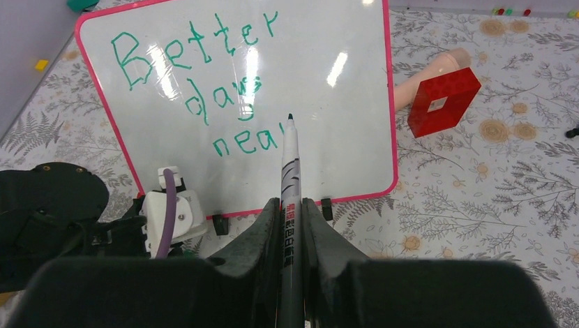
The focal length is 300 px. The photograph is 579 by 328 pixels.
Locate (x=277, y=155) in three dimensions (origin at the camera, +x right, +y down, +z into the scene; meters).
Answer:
(-0.015, -0.010, 0.387)

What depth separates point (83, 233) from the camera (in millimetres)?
241

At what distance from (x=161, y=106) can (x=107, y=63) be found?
0.250 feet

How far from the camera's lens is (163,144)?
0.390m

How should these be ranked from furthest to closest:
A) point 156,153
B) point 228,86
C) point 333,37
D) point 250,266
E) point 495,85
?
point 495,85 → point 156,153 → point 228,86 → point 333,37 → point 250,266

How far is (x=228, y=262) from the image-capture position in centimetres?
7.5

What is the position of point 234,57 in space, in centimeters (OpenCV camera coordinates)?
(-6.3, -12.1, 34.4)

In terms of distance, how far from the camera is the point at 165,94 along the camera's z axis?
0.366 metres

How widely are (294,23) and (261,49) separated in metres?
0.045

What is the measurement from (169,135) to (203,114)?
5.5 centimetres

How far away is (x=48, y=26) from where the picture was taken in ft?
2.369

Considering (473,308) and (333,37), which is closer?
(473,308)

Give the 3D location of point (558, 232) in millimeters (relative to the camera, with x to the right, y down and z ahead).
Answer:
(335, 86, 367)

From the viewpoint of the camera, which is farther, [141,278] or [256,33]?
[256,33]

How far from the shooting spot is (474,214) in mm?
392

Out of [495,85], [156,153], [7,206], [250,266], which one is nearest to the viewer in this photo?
[250,266]

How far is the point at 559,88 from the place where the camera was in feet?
1.454

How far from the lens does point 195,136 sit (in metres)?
0.384

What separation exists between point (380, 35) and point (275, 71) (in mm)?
120

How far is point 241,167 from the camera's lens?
0.397 metres

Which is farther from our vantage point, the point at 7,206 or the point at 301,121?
the point at 301,121

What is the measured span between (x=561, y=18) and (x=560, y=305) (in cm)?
45.2

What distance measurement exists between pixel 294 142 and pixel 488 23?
535 millimetres
